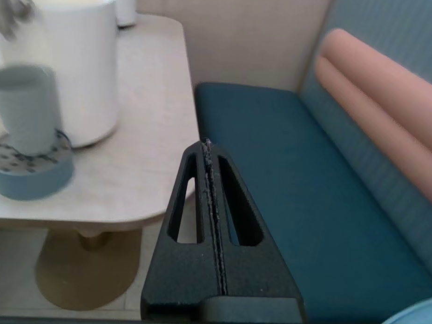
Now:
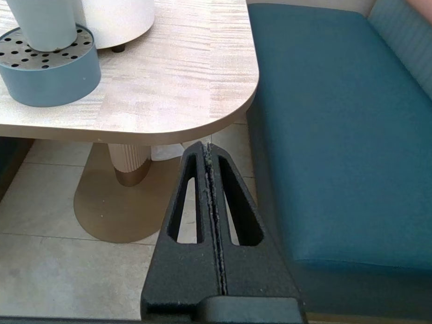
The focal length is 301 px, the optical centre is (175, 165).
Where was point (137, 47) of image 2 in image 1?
[104, 143]
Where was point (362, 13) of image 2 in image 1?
[294, 91]
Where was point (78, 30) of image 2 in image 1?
[57, 135]
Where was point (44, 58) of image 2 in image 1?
[31, 162]
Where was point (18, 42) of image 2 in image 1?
[7, 147]
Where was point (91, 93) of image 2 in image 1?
[67, 187]
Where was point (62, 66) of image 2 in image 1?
[46, 171]
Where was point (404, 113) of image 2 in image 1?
[328, 179]
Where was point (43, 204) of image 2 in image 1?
[3, 274]
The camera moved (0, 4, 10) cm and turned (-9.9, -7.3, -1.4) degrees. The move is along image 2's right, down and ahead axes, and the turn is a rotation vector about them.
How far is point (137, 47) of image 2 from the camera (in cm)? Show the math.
Same point in image 1: (104, 143)
Lens distortion: small
With the camera's turn undone = (104, 143) rotated by (9.9, 7.3, 1.4) degrees = (143, 89)
Shift in y = 89 - 47 = 42 px
Pixels from centre = 89 - 165 = -76 px
Depth = (focal length · move down - pixels from centre · move ahead) / shift = (301 · 4 - (-76) · 10) / 42 = (1204 - (-760)) / 42 = 1964 / 42 = 46.8 cm
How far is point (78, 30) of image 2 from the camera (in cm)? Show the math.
Same point in image 1: (57, 135)
Lens distortion: small
With the camera's turn undone = (57, 135) rotated by (9.9, 7.3, 1.4) degrees = (98, 81)
Shift in y = 81 - 30 = 51 px
Pixels from centre = 81 - 165 = -84 px
Depth = (focal length · move down - pixels from centre · move ahead) / shift = (301 · 4 - (-84) · 10) / 51 = (1204 - (-840)) / 51 = 2044 / 51 = 40.1 cm
